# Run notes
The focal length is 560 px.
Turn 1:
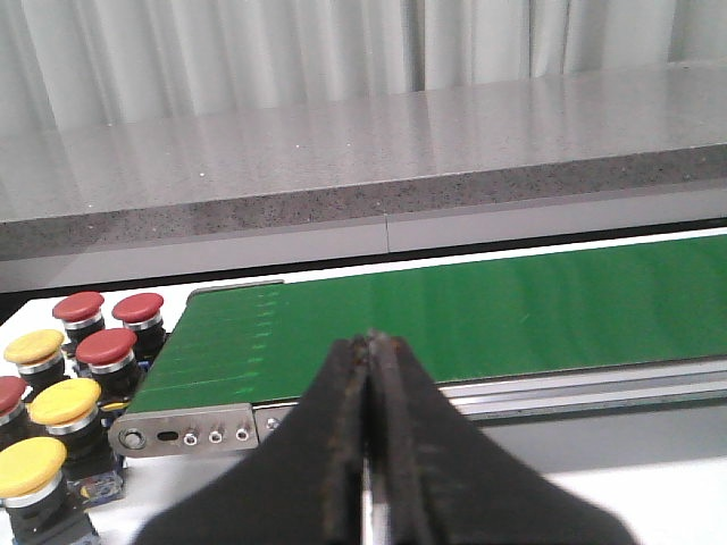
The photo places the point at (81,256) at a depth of 622 mm.
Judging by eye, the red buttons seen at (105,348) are 377 mm from the camera.
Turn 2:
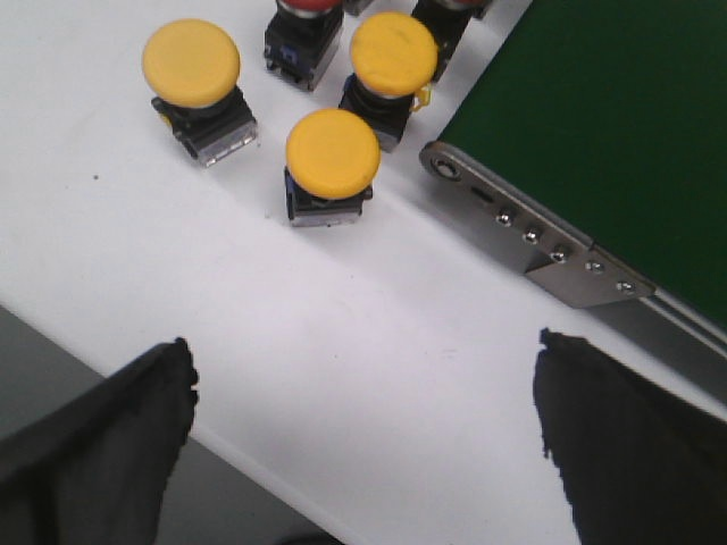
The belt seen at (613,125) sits 248 mm from the camera.
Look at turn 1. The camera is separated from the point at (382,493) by 98 mm.
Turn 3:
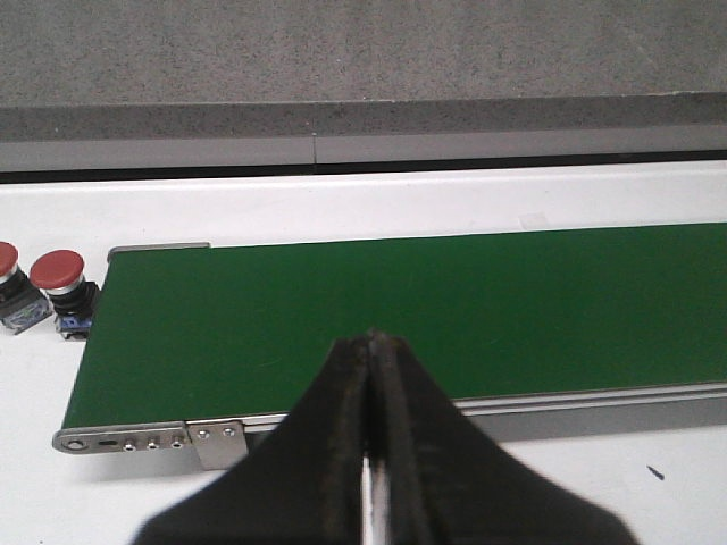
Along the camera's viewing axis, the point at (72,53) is 591 mm out.
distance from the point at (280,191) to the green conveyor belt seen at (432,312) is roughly 257 mm
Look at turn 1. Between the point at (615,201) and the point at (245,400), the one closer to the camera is the point at (245,400).
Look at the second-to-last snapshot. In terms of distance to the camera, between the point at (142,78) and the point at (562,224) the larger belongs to the point at (142,78).
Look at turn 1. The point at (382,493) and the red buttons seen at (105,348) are 332 mm apart.
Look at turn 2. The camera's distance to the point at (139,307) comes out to 269 mm.
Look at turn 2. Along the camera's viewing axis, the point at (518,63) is 248 mm out.
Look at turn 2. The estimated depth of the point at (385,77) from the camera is 233 mm.
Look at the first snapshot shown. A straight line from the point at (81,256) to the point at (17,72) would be 673 mm long.
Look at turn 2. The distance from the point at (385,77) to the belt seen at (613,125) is 104 mm.
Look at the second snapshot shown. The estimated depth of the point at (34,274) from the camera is 266 mm.
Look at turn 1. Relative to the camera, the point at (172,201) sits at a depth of 600 mm.
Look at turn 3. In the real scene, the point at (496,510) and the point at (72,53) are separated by 662 mm, point to point.
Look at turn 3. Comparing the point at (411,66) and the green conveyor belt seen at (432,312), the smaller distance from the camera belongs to the green conveyor belt seen at (432,312).
